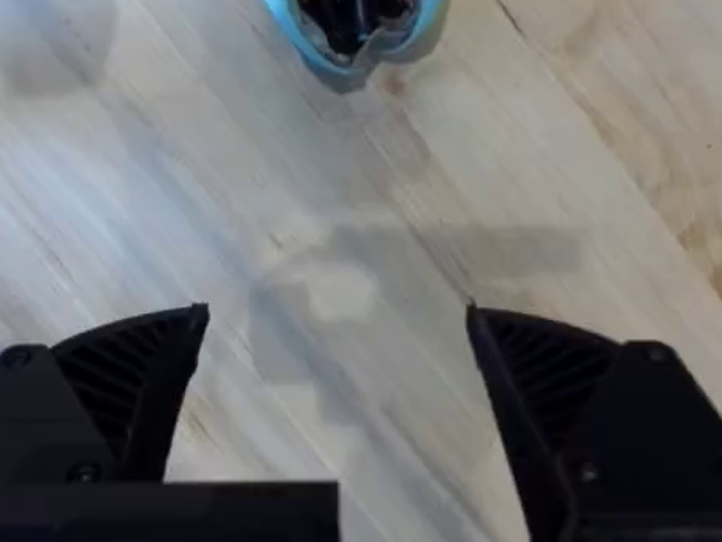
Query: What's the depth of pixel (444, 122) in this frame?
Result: 38.4 cm
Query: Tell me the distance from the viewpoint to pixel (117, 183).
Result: 38.9 cm
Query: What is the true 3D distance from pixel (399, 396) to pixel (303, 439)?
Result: 7.5 cm
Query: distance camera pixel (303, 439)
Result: 40.8 cm
